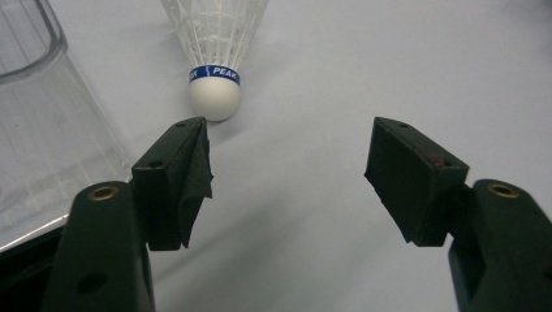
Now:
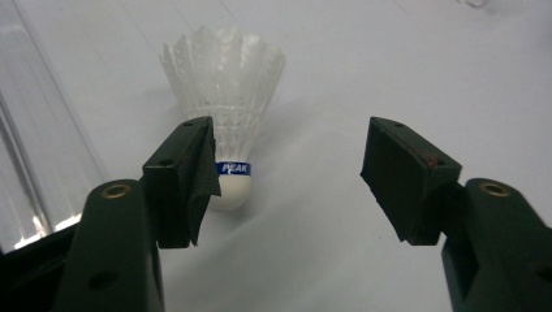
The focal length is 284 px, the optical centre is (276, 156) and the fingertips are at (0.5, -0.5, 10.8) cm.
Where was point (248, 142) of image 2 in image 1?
[237, 56]
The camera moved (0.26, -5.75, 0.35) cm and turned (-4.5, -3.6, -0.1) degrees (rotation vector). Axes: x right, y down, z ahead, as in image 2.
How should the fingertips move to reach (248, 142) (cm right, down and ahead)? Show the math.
In image 1: (237, 56)
Lens distortion: small
Corrected for the turn = (237, 56) rotated by (4.5, 3.6, 0.1) degrees = (254, 31)
Shift in y = 31 - 142 = -111 px
Pixels from centre = 31 - 156 = -125 px
Depth = (focal length * move down - pixels from centre * move ahead) / shift = (284 * (-5.75) - (-125) * 0.35) / (-111) = (-1633 - (-43.75)) / (-111) = -1589.25 / (-111) = 14.3 cm
Right of the camera = (x - centre x) * depth / focal length = (248 - 276) * 14.3 / 284 = -1.4 cm
Down from the camera = (y - centre y) * depth / focal length = (142 - 156) * 14.3 / 284 = -0.7 cm
Offset = (right, down, depth) - fingertips = (-1.4, -0.7, 14.3) - (0.5, -0.5, 10.8) = (-1.9, -0.2, 3.5) cm
Between the fingers? no
